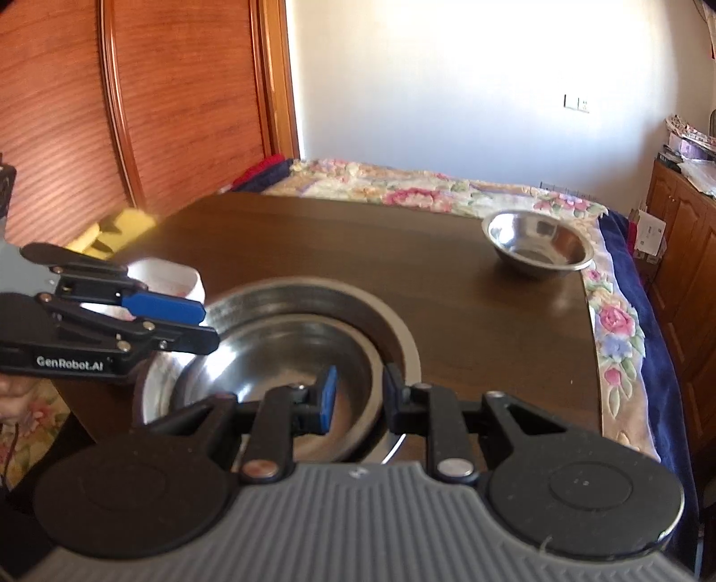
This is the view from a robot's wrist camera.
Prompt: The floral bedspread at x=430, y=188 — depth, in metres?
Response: About 1.249 m from the camera.

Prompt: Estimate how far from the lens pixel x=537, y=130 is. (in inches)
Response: Somewhere near 62.2 in.

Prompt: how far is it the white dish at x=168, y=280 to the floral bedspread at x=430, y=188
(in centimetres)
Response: Looks like 111.9 cm.

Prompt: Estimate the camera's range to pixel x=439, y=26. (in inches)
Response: It's 56.7 in away.

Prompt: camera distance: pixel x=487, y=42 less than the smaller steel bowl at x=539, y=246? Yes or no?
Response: no

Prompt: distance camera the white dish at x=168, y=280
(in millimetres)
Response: Approximately 328 mm.

